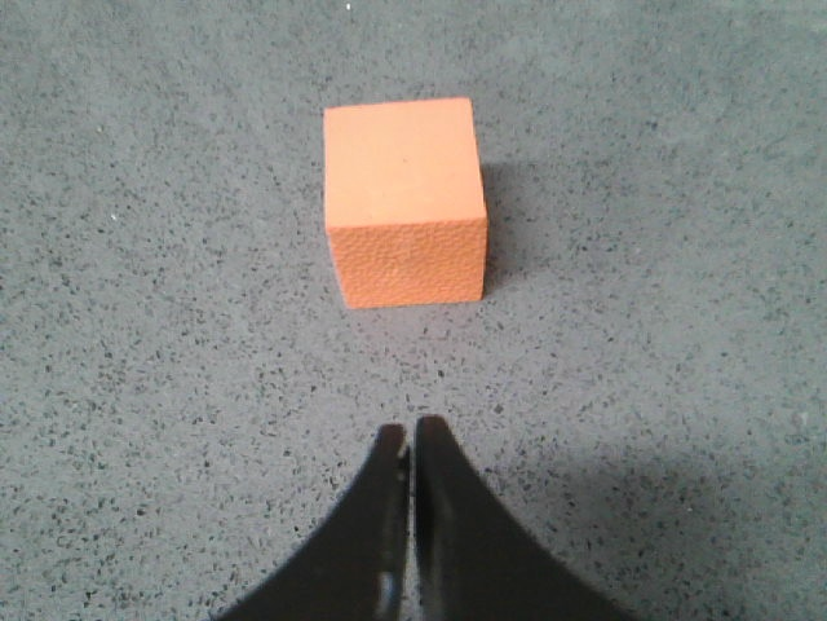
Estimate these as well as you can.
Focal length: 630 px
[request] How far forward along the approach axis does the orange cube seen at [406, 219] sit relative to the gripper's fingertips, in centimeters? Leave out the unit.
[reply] 12.4
